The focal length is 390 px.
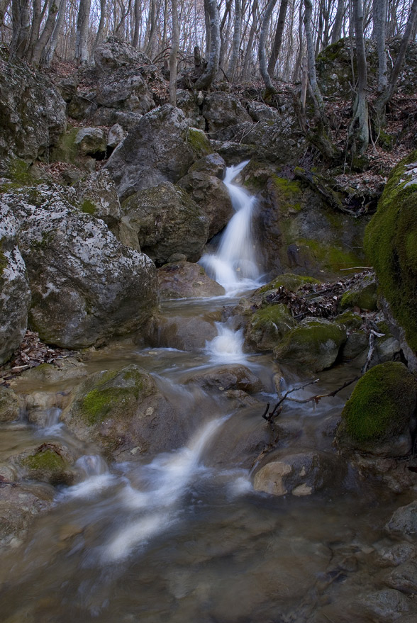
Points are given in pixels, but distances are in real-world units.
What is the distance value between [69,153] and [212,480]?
537 inches

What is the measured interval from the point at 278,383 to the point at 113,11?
140 ft

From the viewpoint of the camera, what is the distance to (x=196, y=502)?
3666 millimetres

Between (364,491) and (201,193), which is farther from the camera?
(201,193)

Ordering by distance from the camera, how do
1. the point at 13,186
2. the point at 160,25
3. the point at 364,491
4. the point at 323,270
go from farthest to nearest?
the point at 160,25
the point at 323,270
the point at 13,186
the point at 364,491

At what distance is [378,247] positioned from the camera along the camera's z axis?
11.6 feet

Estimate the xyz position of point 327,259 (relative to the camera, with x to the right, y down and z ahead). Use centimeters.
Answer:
(319, -138, 1041)

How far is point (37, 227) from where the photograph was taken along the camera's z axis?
6582mm

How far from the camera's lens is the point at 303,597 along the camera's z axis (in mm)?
2414

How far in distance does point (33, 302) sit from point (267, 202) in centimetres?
814

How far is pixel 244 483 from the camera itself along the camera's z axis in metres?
3.82

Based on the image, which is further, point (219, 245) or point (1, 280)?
point (219, 245)

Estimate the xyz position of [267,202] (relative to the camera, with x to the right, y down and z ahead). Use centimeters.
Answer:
(185, -341, 1216)

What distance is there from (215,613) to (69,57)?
132ft

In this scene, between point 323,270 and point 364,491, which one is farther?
point 323,270

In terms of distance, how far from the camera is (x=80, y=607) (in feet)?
8.27

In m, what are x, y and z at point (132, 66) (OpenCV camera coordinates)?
(-3.57, -11.46, 18.25)

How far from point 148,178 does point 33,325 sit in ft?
26.0

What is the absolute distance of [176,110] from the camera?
43.5 feet

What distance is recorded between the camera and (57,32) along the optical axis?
19.8 m

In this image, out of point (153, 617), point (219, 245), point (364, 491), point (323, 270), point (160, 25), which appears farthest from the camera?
point (160, 25)

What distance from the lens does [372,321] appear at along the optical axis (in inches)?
234

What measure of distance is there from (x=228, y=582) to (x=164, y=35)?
3981 cm
